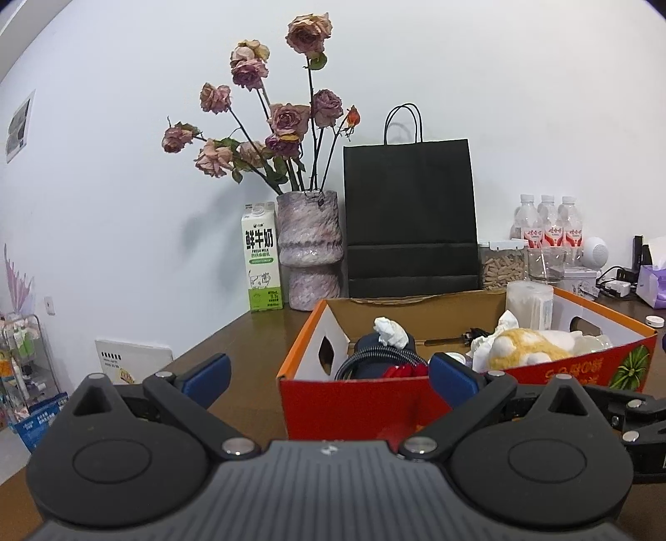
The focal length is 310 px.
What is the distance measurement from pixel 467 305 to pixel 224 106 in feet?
1.89

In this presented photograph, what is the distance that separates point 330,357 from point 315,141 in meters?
0.41

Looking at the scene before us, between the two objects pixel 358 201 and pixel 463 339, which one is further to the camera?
pixel 358 201

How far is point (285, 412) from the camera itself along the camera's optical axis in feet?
0.64

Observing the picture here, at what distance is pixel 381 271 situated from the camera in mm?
604

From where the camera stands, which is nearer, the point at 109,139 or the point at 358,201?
the point at 358,201

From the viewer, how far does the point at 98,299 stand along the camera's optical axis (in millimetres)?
922

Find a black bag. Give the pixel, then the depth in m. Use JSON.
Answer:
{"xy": [410, 216], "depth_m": 0.581}

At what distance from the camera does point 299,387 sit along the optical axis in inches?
7.46

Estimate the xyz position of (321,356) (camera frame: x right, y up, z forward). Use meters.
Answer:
(-0.009, -0.074, 0.288)

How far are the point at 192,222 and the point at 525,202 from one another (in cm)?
85.1

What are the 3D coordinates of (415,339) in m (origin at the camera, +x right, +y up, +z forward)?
(0.116, -0.084, 0.412)

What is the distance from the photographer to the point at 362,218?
60.0 centimetres

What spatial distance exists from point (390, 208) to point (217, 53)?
0.70m

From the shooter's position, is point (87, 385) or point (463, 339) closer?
point (87, 385)

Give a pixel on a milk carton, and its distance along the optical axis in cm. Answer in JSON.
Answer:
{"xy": [261, 256], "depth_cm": 66.1}

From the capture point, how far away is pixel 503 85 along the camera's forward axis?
58.0 centimetres

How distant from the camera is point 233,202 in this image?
2.497 ft

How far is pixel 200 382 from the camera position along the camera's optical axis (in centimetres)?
11.3
